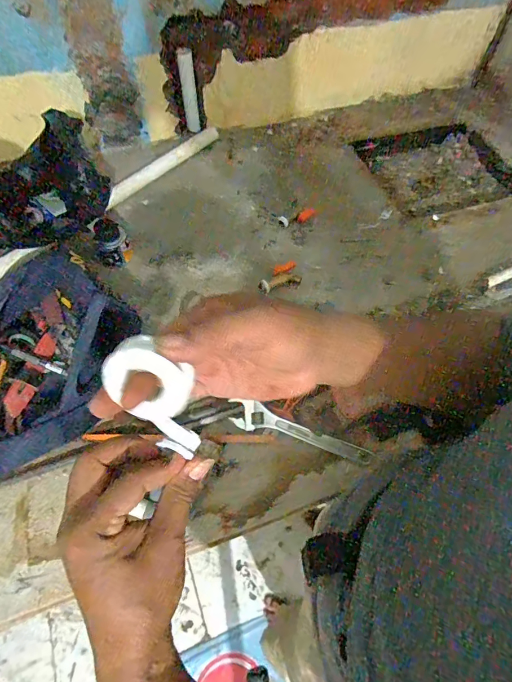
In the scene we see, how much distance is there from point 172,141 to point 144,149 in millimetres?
73

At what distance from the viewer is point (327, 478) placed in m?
0.629

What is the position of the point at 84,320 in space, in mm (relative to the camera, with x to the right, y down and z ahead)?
(-306, -37, 696)

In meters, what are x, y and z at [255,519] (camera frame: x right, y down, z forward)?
(0.000, 0.277, 0.603)

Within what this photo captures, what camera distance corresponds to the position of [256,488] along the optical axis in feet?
2.030

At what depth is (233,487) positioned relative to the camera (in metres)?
0.614

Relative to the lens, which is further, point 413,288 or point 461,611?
point 413,288

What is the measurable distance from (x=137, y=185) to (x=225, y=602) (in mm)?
1167

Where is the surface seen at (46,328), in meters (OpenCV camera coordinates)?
(-0.354, -0.020, 0.659)

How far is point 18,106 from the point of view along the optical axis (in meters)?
0.813

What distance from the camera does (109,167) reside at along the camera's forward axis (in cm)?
96.0

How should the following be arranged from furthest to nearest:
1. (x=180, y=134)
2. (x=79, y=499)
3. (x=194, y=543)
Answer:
(x=180, y=134)
(x=194, y=543)
(x=79, y=499)

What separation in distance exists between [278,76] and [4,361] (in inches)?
35.30

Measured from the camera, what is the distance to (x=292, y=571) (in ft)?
3.856

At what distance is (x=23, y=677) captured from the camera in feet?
3.542

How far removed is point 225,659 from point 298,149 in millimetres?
1374

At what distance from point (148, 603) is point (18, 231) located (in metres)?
0.625

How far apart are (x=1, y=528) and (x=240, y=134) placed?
93.6cm

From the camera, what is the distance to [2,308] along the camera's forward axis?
629 millimetres

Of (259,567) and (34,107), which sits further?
(259,567)

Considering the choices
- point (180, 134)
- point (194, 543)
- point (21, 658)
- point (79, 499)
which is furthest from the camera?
point (21, 658)

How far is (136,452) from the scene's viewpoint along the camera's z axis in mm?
294

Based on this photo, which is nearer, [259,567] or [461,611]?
[461,611]
